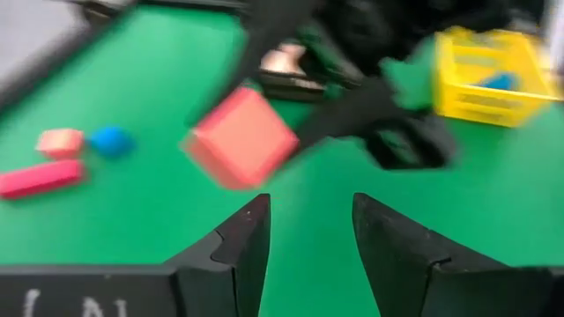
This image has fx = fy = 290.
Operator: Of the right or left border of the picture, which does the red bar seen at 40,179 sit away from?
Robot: Right
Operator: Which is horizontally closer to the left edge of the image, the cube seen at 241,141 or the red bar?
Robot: The red bar
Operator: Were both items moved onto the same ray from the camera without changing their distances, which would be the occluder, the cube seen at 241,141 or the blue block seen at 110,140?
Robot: The cube
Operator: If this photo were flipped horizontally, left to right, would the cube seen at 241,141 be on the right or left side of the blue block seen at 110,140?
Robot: Left
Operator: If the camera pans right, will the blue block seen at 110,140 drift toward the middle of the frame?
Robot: No
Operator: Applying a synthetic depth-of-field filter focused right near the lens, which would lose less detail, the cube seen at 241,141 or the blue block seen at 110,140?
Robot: The cube
